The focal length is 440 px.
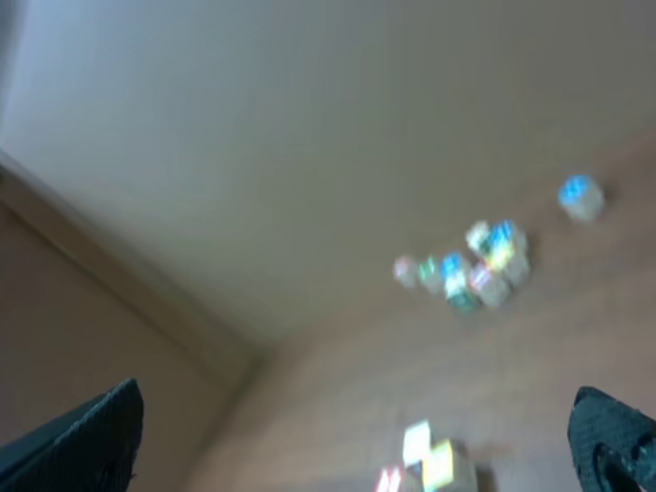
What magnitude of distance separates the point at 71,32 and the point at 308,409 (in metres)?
0.707

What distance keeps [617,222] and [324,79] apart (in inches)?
16.11

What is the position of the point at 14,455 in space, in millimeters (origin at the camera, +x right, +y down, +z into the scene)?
(-45, 30, 66)

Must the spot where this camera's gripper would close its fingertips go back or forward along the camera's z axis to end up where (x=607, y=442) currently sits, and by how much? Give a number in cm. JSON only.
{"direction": "back", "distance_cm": 1.7}

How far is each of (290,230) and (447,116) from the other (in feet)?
1.202

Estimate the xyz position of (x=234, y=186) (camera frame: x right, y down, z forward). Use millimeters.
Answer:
(-167, -108, 816)

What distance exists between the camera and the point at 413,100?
588 mm

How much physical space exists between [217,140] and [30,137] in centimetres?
46.2

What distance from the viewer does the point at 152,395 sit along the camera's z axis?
3.217ft

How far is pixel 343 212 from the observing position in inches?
29.84

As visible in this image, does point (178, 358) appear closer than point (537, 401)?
No

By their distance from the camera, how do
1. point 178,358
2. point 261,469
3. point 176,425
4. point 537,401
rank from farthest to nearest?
point 178,358 → point 176,425 → point 261,469 → point 537,401

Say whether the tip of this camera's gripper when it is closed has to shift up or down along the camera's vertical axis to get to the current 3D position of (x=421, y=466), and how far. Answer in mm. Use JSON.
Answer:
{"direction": "down", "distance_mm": 152}

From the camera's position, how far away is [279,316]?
3.325ft

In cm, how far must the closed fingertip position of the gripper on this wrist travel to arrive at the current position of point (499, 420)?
32.4

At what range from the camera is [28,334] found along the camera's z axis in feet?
3.008

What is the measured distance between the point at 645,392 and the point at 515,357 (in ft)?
0.419

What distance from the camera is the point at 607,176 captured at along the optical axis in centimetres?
48.6

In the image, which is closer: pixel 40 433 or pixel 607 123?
pixel 40 433

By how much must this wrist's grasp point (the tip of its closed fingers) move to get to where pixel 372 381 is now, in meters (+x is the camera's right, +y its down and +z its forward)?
(0.054, 0.146, 0.492)

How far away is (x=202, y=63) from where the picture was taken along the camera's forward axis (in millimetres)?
675

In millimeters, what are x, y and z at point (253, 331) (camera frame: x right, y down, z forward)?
(-177, 207, 1091)

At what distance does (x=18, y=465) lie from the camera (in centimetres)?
6.4

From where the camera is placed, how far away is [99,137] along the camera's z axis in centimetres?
86.3

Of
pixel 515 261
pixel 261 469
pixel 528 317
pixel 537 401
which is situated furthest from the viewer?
pixel 261 469

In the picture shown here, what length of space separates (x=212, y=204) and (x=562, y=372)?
68.6 cm
